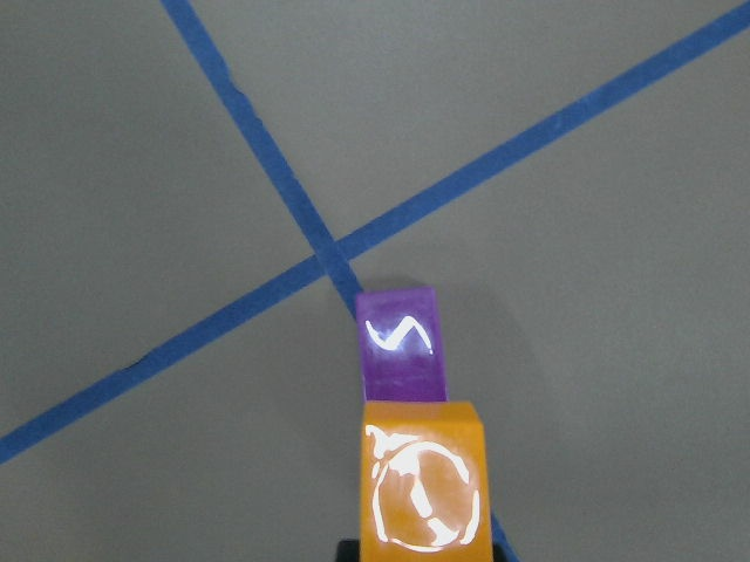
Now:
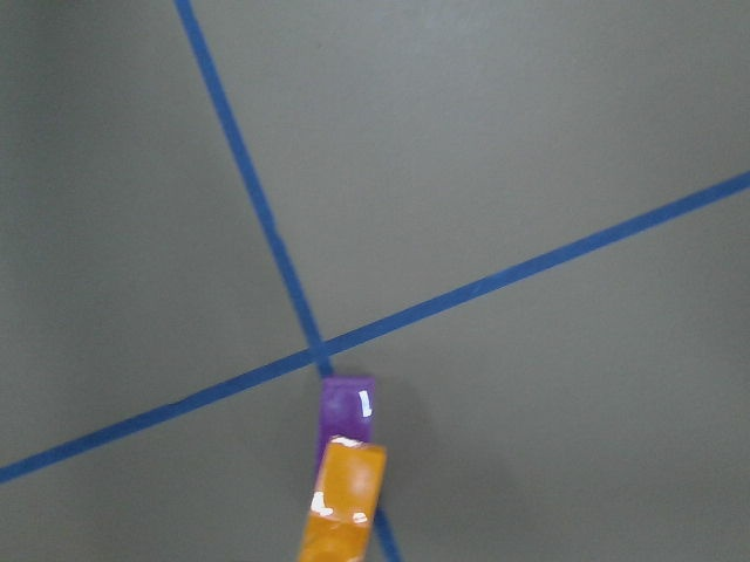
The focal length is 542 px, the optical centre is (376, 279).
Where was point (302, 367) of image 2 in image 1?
[311, 282]
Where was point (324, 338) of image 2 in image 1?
[335, 237]
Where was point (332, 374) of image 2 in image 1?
[359, 287]
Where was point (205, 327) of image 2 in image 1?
[158, 246]
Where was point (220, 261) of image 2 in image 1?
[163, 144]
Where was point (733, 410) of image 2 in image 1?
out of view
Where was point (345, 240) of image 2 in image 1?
[345, 82]
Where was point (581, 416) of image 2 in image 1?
[735, 291]
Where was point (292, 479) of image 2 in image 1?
[323, 446]
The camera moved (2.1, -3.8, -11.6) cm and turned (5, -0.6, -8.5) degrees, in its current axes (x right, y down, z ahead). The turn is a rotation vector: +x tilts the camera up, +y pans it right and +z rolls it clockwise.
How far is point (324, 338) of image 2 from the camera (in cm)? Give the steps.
Match in image 1: (335, 237)
Lens distortion: small
With the camera's turn undone = (335, 237) rotated by (-5, 0.6, 8.5) degrees = (344, 279)
Parallax in y = 279 - 338 = -59 px
Pixels from centre = 279 - 279 = 0 px
Depth = (focal length × move down - pixels from centre × move ahead) / parallax = (542 × (-3.8) - 0 × (-11.6)) / (-59) = (-2059.6 - 0) / (-59) = -2059.6 / (-59) = 34.9 cm
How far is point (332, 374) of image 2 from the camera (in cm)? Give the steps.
Match in image 1: (359, 287)
Lens distortion: small
With the camera's turn undone = (359, 287) rotated by (-5, 0.6, 8.5) degrees = (360, 332)
Parallax in y = 332 - 374 = -42 px
Pixels from centre = 332 - 279 = 53 px
Depth = (focal length × move down - pixels from centre × move ahead) / parallax = (542 × (-3.8) - 53 × (-11.6)) / (-42) = (-2059.6 - (-614.8)) / (-42) = -1444.8 / (-42) = 34.4 cm
